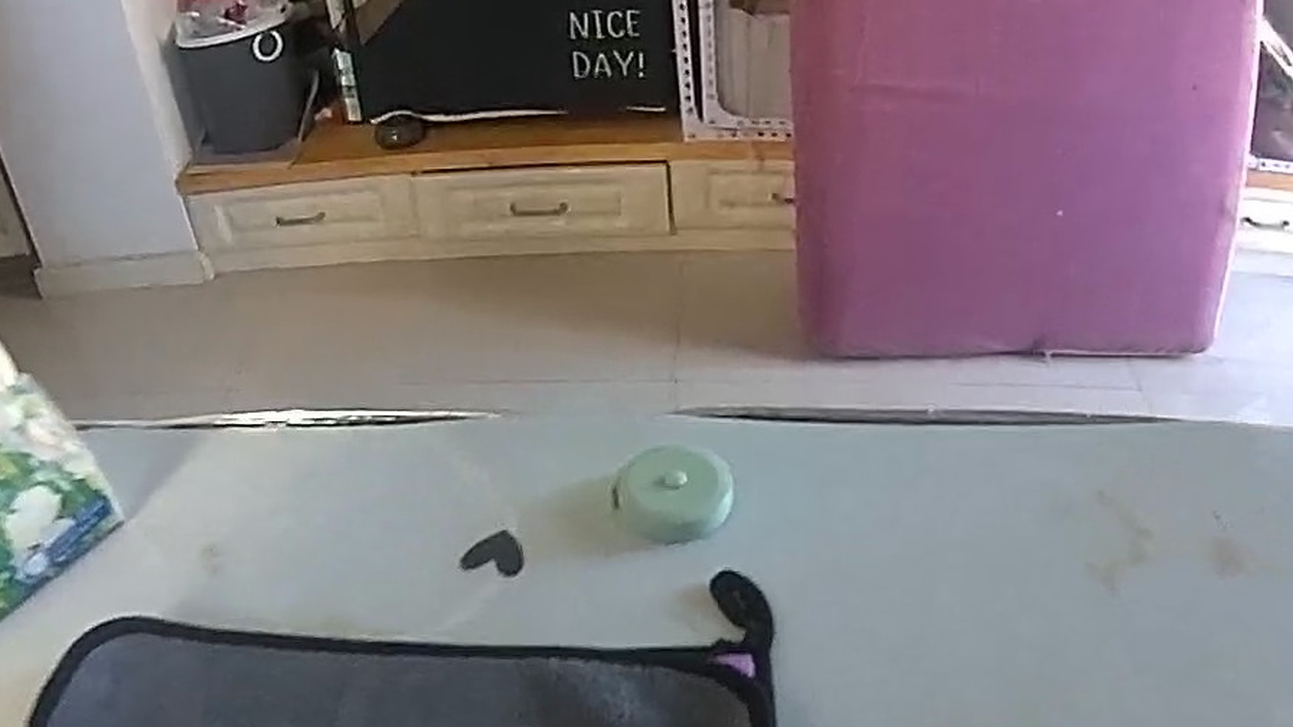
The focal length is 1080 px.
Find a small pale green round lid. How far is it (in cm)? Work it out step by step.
Location: (671, 496)
Edges: (613, 494), (732, 494)
Apparent size = 732 − 613 = 119 px
Actual size ≈ 5.2 cm
Depth = focal length × actual size / apparent size = 1080 × 5.2 / 119 = 47.2 cm
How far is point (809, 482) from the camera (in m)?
0.482
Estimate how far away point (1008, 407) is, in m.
1.657
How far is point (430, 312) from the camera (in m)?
1.962
